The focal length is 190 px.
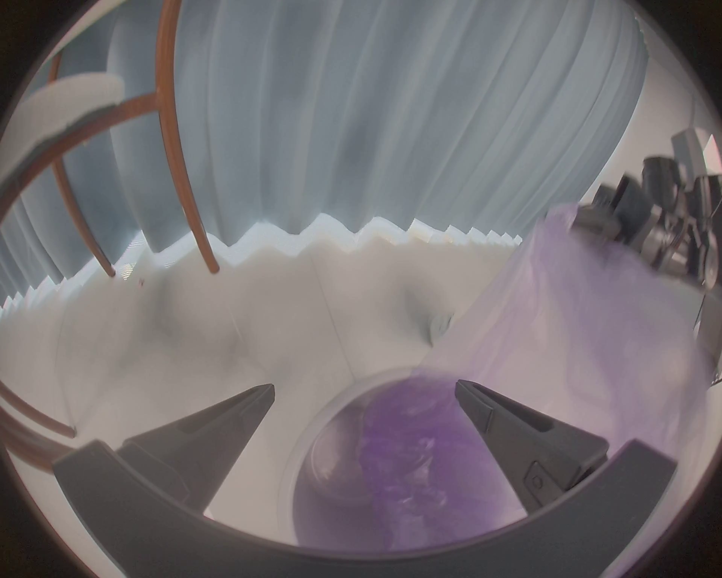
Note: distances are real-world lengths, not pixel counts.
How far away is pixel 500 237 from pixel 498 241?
9.8cm

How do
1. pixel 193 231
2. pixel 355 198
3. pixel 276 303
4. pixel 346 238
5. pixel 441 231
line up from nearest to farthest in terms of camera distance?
pixel 193 231 → pixel 276 303 → pixel 355 198 → pixel 346 238 → pixel 441 231

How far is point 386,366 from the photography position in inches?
16.14

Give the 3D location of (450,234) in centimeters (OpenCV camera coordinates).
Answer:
(42.9, -26.3, 86.0)

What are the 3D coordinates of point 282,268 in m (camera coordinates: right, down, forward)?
(-0.202, -0.055, 0.480)

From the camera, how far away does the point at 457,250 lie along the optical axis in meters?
0.790

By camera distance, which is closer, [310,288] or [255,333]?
[255,333]

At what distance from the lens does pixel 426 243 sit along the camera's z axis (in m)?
0.746

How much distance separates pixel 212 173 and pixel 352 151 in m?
0.330

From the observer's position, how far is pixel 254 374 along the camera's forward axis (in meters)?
0.322

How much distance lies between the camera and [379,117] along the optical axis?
34.7cm

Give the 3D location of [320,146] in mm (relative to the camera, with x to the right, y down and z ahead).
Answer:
(-89, -317, 367)

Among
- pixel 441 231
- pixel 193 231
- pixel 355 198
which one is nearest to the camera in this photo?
pixel 193 231

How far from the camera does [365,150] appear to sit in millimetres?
413

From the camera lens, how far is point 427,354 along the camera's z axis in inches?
17.83

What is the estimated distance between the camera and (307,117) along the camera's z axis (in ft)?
0.924

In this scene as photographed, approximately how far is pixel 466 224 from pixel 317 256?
2.342 feet

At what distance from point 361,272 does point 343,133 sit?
37.4cm

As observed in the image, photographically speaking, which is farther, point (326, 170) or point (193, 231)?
point (326, 170)

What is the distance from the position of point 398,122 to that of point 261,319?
52.3 centimetres

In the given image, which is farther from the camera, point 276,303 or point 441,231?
point 441,231

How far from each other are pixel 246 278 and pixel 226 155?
27.6cm

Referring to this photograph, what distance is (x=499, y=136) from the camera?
1.483 ft
